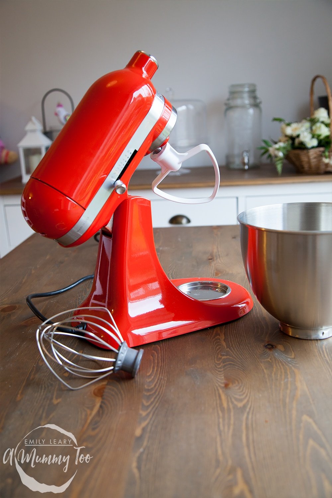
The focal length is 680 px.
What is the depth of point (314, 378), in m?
0.80
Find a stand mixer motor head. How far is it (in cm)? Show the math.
Location: (97, 154)
Edges: (43, 234), (157, 64)
Span in pixels = √((157 - 43)² + (234 - 64)²) = 205 px
True span ≈ 26.4 cm
Depth = focal length × true span / span in pixels = 680 × 26.4 / 205 = 87.6 cm
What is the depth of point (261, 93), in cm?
244.7
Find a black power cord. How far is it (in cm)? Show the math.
Location: (53, 293)
Edges: (31, 310), (94, 275)
Span in pixels = √((94 - 31)² + (310 - 275)²) = 72 px
True span ≈ 10.9 cm
Depth = focal length × true span / span in pixels = 680 × 10.9 / 72 = 102.9 cm
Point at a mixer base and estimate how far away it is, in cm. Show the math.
Location: (151, 285)
Edges: (99, 244), (214, 325)
Span in pixels = √((214 - 99)² + (325 - 244)²) = 141 px
True span ≈ 19.4 cm
Depth = focal length × true span / span in pixels = 680 × 19.4 / 141 = 93.6 cm
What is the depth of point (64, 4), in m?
2.38
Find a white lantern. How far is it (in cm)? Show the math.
Location: (32, 148)
Edges: (25, 183), (37, 119)
Span in pixels = √((37 - 25)² + (183 - 119)²) = 65 px
True span ≈ 21.7 cm
Depth = focal length × true span / span in pixels = 680 × 21.7 / 65 = 227.0 cm
